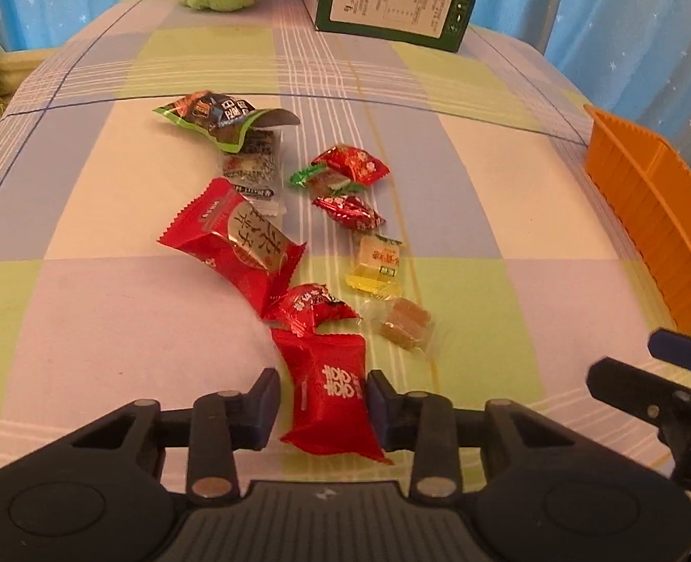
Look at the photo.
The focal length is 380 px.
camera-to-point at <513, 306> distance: 226 mm
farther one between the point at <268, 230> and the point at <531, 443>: the point at <268, 230>
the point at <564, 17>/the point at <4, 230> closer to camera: the point at <4, 230>
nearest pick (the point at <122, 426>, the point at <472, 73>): the point at <122, 426>
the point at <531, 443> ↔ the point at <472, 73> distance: 472 mm
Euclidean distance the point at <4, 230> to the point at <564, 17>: 1004 mm
